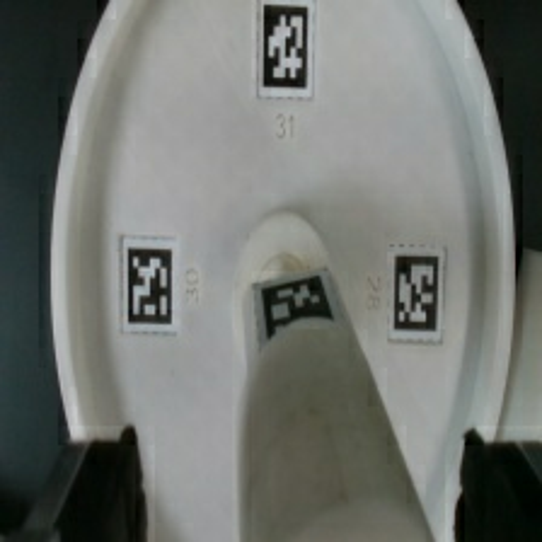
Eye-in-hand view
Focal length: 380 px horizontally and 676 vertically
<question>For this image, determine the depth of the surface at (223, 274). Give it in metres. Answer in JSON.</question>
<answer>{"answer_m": 0.179}</answer>
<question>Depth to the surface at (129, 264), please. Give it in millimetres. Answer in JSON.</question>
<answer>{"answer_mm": 178}</answer>
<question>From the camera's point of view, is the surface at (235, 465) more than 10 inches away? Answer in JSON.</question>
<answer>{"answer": false}</answer>
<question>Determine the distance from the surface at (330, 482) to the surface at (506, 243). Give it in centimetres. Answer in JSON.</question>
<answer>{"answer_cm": 13.6}</answer>
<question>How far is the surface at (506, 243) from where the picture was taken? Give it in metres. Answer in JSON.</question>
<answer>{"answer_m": 0.170}</answer>
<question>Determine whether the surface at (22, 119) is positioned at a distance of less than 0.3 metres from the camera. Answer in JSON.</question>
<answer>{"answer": true}</answer>
